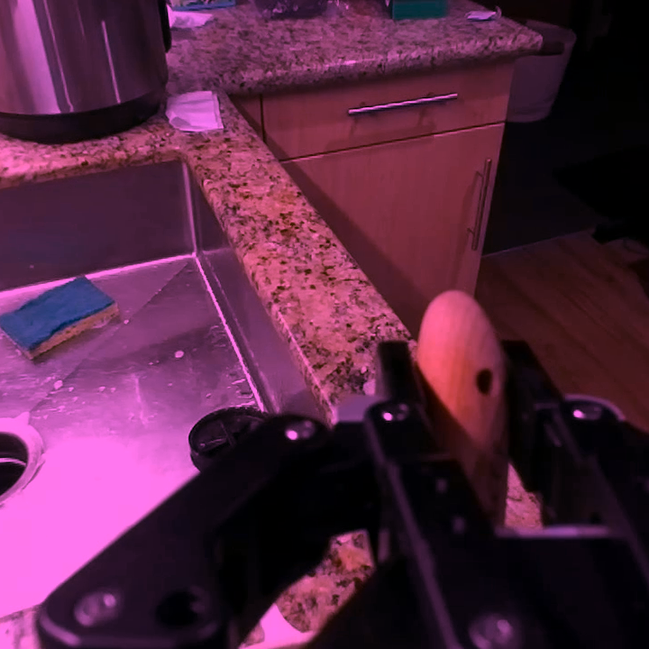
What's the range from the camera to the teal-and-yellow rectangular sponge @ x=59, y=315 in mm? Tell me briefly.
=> The camera sees the teal-and-yellow rectangular sponge @ x=59, y=315 at a depth of 743 mm.
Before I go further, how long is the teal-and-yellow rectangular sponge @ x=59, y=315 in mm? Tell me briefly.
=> Lengthwise, the teal-and-yellow rectangular sponge @ x=59, y=315 comes in at around 112 mm.
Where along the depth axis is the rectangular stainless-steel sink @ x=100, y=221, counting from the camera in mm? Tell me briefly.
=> From where the picture was taken, the rectangular stainless-steel sink @ x=100, y=221 is about 786 mm away.
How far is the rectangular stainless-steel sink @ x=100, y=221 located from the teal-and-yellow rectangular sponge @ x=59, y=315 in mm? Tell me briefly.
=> Between the rectangular stainless-steel sink @ x=100, y=221 and the teal-and-yellow rectangular sponge @ x=59, y=315, the distance is 124 mm.
